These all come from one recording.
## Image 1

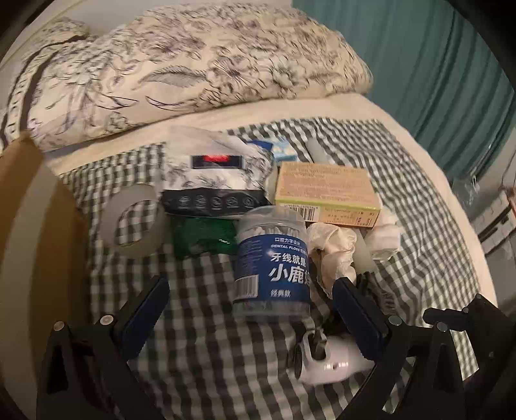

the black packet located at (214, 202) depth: 0.188 meters
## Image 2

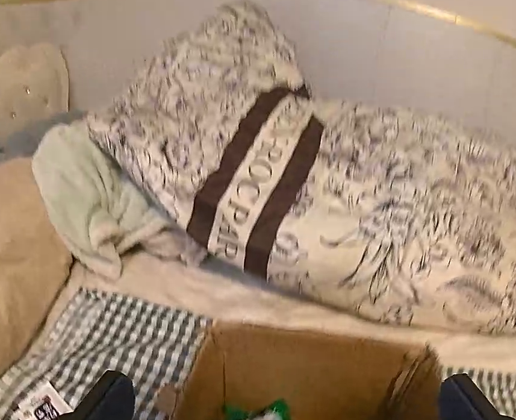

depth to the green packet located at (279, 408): 0.372 meters
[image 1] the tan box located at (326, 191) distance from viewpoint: 0.181 meters
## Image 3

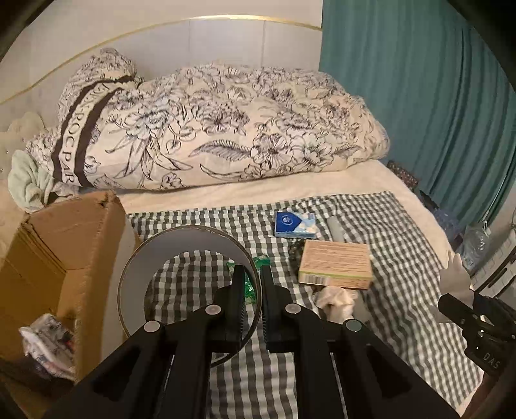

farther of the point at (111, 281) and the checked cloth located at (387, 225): the checked cloth located at (387, 225)
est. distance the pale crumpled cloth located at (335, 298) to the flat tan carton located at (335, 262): 0.052 meters
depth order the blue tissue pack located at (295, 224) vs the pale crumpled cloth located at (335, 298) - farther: the blue tissue pack
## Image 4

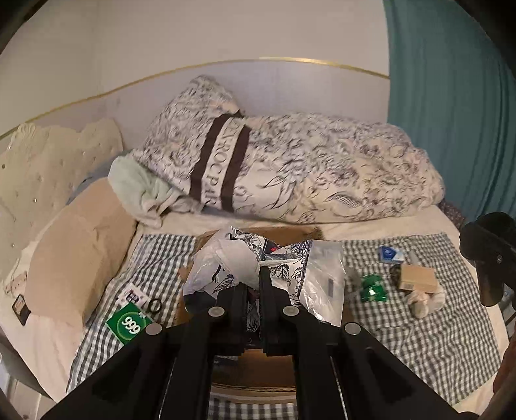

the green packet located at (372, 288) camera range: 0.383 meters
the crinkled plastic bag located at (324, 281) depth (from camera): 0.121 meters
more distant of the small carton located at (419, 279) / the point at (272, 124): the point at (272, 124)
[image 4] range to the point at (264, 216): 0.590 meters
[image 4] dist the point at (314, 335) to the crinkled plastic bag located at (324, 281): 0.065 meters
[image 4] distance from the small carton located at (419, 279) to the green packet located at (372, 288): 0.127 meters
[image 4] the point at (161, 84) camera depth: 1.066 meters
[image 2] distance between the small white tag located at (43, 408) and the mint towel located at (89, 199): 0.354 meters
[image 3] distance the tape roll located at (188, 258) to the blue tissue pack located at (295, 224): 0.191 meters
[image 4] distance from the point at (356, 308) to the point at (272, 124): 0.724 meters
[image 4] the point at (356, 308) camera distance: 0.368 meters
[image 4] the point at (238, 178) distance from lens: 0.549 meters
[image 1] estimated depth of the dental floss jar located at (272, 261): 0.135 meters
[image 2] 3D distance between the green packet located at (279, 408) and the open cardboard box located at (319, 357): 0.092 meters
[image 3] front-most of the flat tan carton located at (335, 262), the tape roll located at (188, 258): the flat tan carton
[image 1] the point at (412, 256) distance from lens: 0.195 meters
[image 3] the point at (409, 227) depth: 0.348 meters
